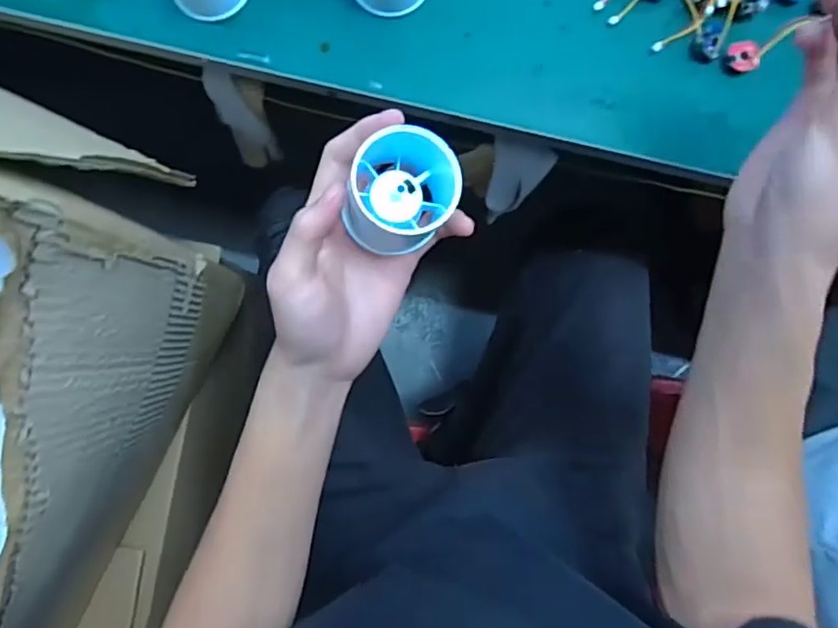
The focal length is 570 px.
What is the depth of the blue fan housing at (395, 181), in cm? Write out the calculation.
Opposite edges: (402, 124), (402, 255)
True size ≈ 6.7 cm
Apparent size = 255 - 124 = 131 px
Distance = focal length * true size / apparent size = 570 * 6.7 / 131 = 29.2 cm
